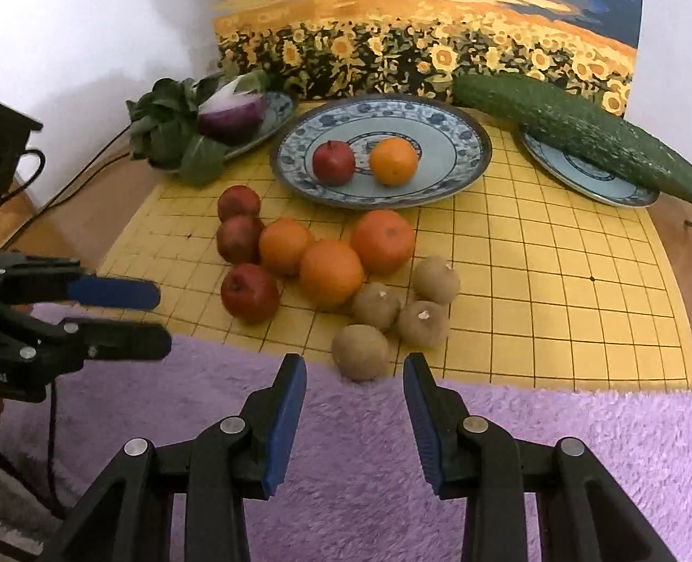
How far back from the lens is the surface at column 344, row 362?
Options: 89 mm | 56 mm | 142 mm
142 mm
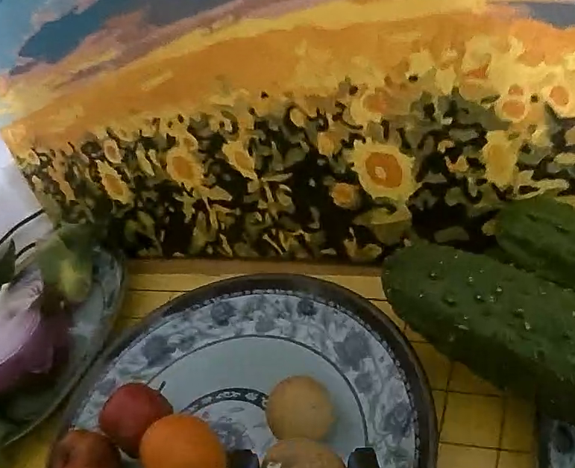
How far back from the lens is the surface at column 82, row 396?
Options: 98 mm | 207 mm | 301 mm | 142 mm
207 mm
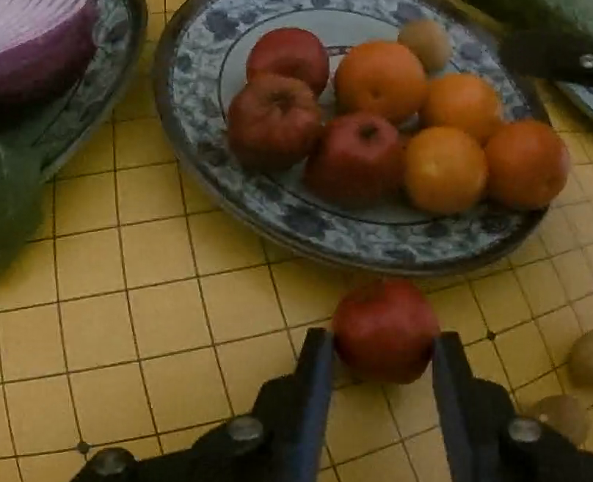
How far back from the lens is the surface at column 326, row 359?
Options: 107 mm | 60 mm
107 mm
